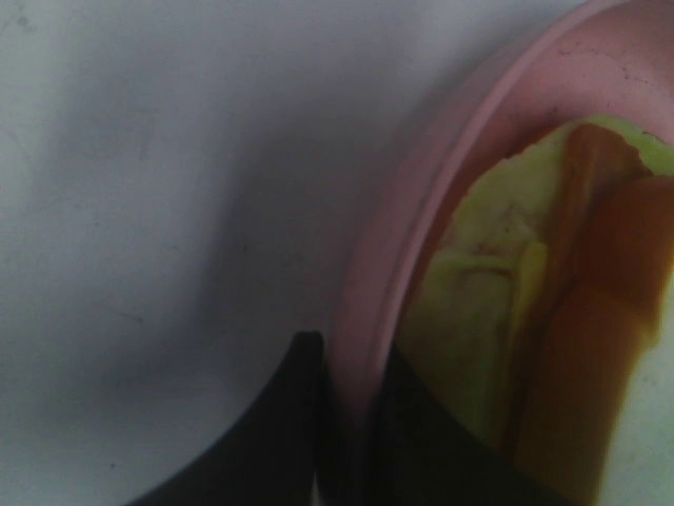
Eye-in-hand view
distance camera the point at [497, 194]
A rough figure will do. Write numbers in words.
Answer: one hundred twenty-four millimetres
depth check: the point at [141, 28] vs the point at [429, 424], which is farther
Answer: the point at [141, 28]
I need to know which of the point at [502, 28] and the point at [291, 75] is farther from the camera.
Answer: the point at [502, 28]
Camera-to-point at [245, 180] range? A rough figure will do. Write numbers in words.
Answer: one hundred thirty-six millimetres
what is distance of the point at [359, 203] to the camera
A rough figure will do. Write numbers in words.
Answer: one hundred forty-seven millimetres
